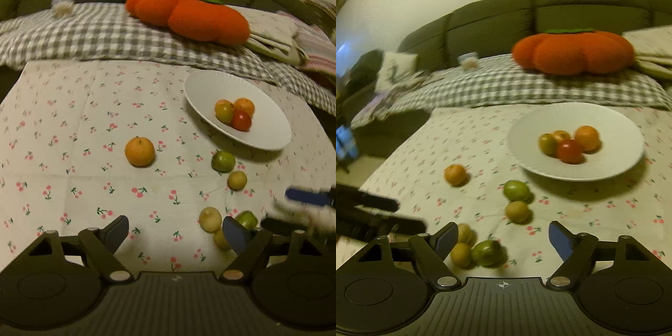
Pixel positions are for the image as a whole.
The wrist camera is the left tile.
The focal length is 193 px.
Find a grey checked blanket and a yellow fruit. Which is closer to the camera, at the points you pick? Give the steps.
Grey checked blanket: pixel (88, 35), depth ≈ 31.7 cm
Yellow fruit: pixel (236, 180), depth ≈ 24.0 cm
Compare the depths: 24.0 < 31.7
Answer: yellow fruit
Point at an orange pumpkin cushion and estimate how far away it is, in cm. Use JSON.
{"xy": [194, 19], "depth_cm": 33.0}
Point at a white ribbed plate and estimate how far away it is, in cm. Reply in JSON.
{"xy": [269, 134], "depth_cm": 31.3}
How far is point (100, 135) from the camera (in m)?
0.249
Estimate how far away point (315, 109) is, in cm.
58.0
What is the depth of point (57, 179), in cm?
19.9
